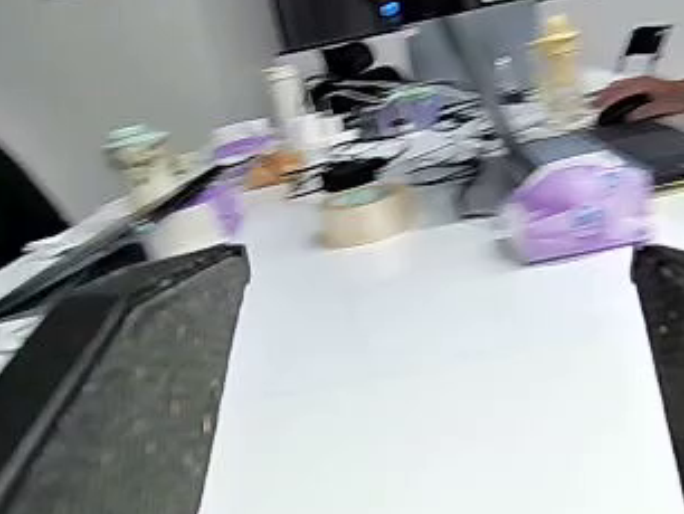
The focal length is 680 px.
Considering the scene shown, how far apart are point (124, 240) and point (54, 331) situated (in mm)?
727

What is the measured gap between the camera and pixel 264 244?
856 millimetres

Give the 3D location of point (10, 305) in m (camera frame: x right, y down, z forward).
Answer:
(-0.349, 0.050, 0.805)

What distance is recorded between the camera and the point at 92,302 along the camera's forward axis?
0.078 m

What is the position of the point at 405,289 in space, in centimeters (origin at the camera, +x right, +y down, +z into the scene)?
(5.6, 2.9, 60.2)

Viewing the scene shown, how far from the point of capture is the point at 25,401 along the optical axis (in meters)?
0.067

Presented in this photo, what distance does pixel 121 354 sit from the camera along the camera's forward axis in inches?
2.88

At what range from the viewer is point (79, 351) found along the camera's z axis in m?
0.071

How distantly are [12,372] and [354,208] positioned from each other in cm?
68.7

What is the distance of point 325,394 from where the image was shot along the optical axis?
0.460 meters

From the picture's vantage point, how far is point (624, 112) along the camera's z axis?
1004 millimetres

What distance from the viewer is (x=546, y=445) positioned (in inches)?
13.46

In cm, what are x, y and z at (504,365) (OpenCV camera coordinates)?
(10.4, 7.0, 42.9)

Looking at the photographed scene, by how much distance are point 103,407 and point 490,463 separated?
30.5cm

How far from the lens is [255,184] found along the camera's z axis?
1185 mm

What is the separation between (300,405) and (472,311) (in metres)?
0.151
